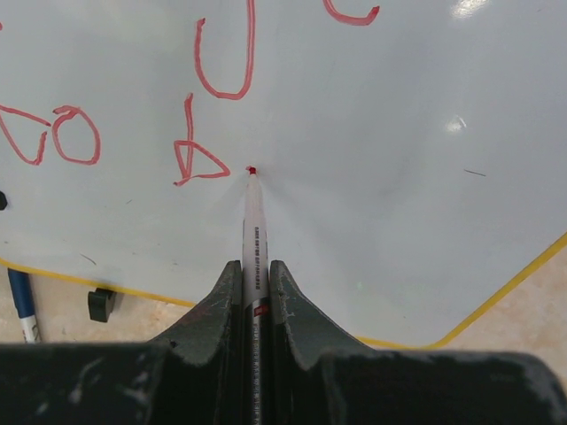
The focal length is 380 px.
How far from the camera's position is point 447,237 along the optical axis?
0.21 metres

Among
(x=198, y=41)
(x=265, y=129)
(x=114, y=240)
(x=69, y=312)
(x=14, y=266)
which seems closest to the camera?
(x=198, y=41)

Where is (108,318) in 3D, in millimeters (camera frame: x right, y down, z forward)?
(-133, 80, 284)

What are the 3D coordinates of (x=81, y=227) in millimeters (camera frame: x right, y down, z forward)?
(-127, 9, 235)

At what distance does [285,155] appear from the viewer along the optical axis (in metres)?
0.18

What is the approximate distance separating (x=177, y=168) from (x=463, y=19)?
0.457ft

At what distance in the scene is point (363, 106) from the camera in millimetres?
162

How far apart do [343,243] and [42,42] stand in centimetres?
17.6

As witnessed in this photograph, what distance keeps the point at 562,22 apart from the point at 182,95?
14.5 cm

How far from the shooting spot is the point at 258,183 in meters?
0.19

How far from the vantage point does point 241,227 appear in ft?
0.73

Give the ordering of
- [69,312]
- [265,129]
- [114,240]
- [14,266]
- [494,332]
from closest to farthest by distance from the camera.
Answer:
[265,129] < [114,240] < [14,266] < [69,312] < [494,332]

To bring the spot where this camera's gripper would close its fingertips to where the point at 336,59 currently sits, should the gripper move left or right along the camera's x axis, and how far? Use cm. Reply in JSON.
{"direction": "right", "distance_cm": 2.9}

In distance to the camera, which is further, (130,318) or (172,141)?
(130,318)

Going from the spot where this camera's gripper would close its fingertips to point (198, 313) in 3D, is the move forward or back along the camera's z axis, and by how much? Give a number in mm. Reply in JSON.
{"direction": "back", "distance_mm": 62}

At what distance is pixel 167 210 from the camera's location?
218 mm

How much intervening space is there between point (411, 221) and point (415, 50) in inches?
3.62

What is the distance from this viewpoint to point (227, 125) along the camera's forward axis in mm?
174

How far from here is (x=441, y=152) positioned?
17.5 cm

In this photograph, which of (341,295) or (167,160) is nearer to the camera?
(167,160)

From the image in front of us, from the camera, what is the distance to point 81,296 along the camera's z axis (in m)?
0.30

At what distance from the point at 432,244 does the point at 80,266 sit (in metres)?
0.23

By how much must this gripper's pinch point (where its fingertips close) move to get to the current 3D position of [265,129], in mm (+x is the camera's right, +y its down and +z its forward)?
(1, -59, 26)

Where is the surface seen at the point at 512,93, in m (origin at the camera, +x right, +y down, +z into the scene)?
(0.090, -0.047, 0.153)

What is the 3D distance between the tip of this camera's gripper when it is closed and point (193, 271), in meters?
0.12

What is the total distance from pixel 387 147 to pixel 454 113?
0.098 ft
